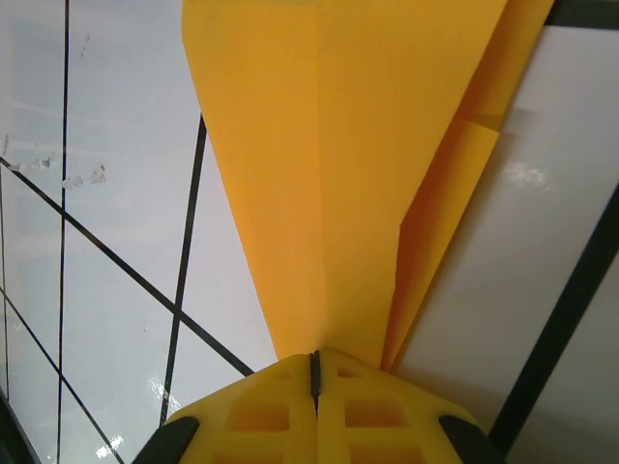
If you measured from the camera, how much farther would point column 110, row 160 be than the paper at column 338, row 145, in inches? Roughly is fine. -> 3 in
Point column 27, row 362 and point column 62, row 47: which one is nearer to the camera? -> Point column 62, row 47
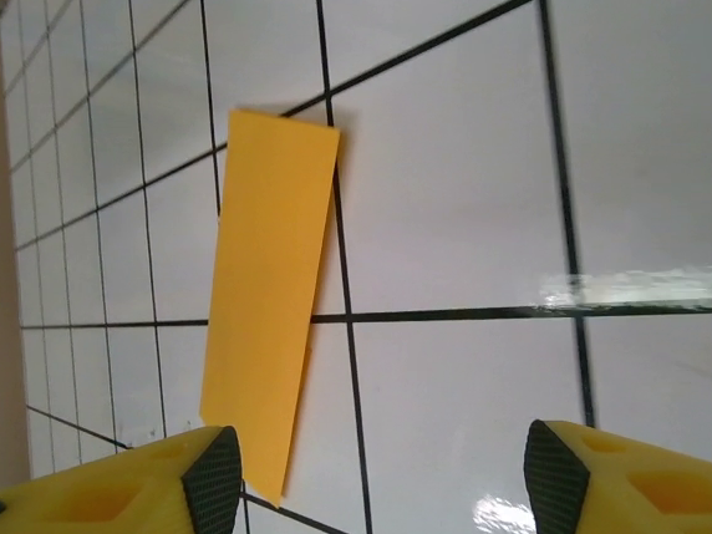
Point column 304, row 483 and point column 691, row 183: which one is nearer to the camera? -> Point column 691, row 183
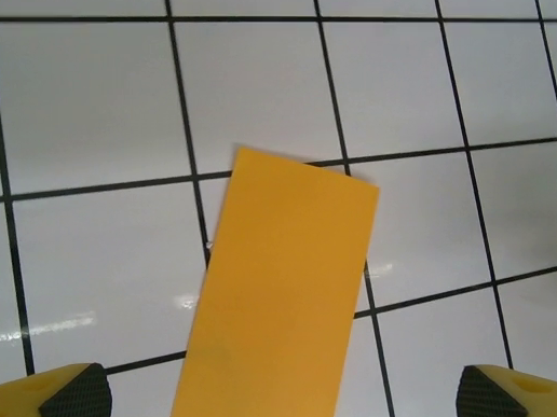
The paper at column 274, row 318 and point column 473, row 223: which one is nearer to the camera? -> The paper at column 274, row 318
